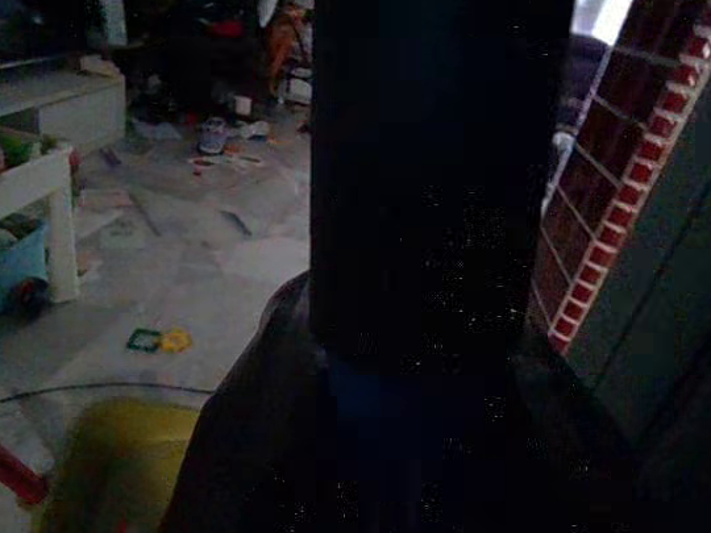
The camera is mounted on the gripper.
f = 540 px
At what distance from the camera does the blue handle seen at (x=408, y=408) appear?
6.2 cm
Estimate the real-world distance between point (x=299, y=350) and the blue handle seen at (x=408, y=408).
1.5 cm
I'm checking: the dustpan seen at (x=115, y=481) further than 40 cm from the camera? Answer yes or no.
yes
